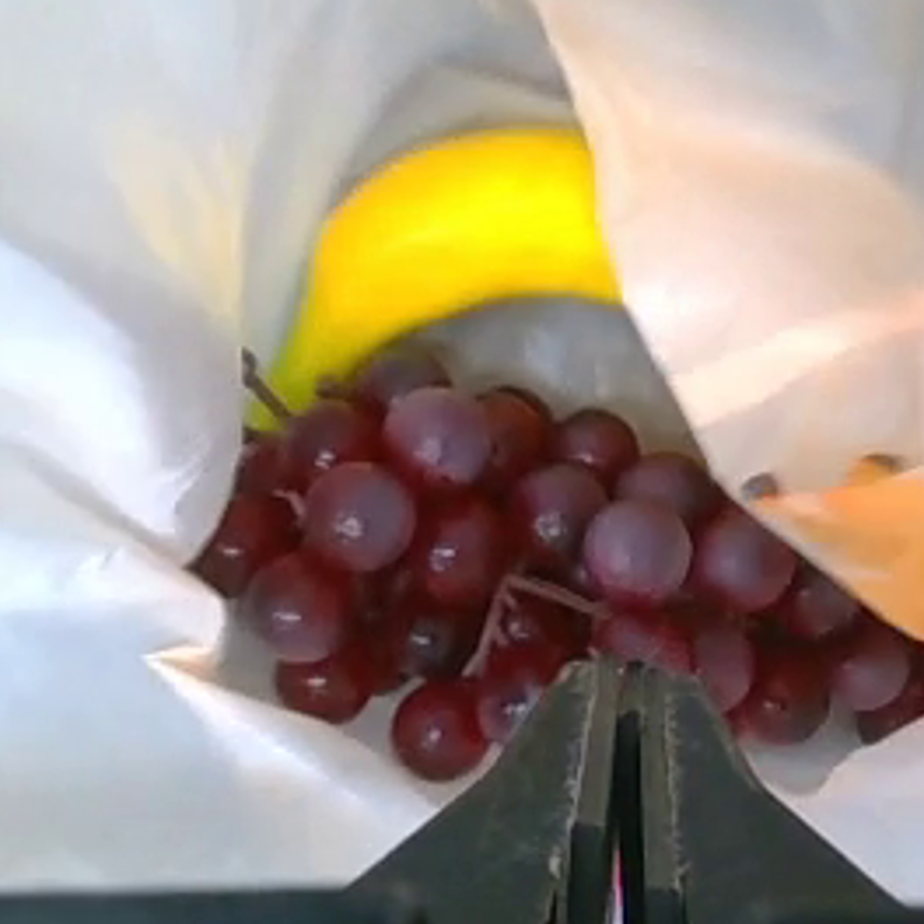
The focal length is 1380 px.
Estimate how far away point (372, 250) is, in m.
0.30
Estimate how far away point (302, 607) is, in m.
0.28
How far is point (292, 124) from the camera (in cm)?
29.5
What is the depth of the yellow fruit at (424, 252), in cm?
30.1
